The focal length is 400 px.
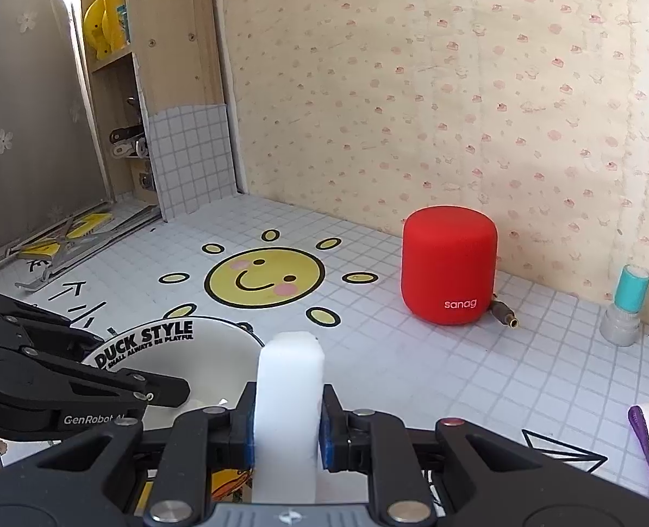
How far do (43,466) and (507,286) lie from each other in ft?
1.28

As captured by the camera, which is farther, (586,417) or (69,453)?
(586,417)

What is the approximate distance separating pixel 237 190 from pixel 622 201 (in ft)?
1.77

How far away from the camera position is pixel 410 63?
365 millimetres

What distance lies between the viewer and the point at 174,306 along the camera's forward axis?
14.32 inches

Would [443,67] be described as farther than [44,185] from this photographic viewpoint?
No

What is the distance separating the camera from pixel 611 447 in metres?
0.19

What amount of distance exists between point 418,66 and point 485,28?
0.08m

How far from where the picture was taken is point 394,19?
0.35 metres

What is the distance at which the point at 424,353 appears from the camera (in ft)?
0.96

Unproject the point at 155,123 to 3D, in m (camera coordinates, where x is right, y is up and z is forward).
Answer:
(-0.227, 0.196, 0.500)

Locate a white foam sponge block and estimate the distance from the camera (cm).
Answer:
(291,405), 10.1 cm

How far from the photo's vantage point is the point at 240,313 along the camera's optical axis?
350mm

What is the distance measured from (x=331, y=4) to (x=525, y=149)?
0.26 m

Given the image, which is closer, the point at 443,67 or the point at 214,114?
the point at 443,67

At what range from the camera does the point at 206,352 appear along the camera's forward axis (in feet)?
0.77

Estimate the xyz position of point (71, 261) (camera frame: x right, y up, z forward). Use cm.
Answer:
(-32.4, 0.9, 45.1)

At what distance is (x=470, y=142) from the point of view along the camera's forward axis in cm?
36.4
